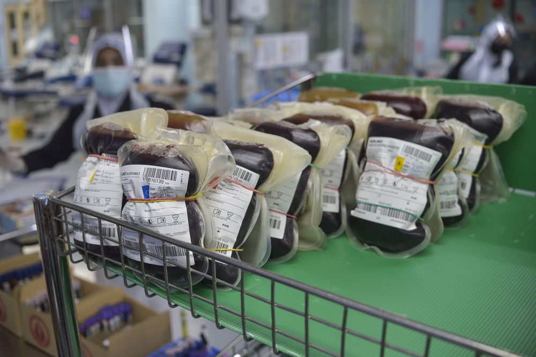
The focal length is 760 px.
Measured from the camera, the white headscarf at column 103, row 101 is 114.9 inches away.
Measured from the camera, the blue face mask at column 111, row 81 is 112.6 inches away.
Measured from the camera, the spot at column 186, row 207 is 53.5 inches away.
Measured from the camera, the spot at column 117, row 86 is 113.2 inches away.
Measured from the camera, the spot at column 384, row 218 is 59.8 inches away.
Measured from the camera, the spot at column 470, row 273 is 58.2 inches away.
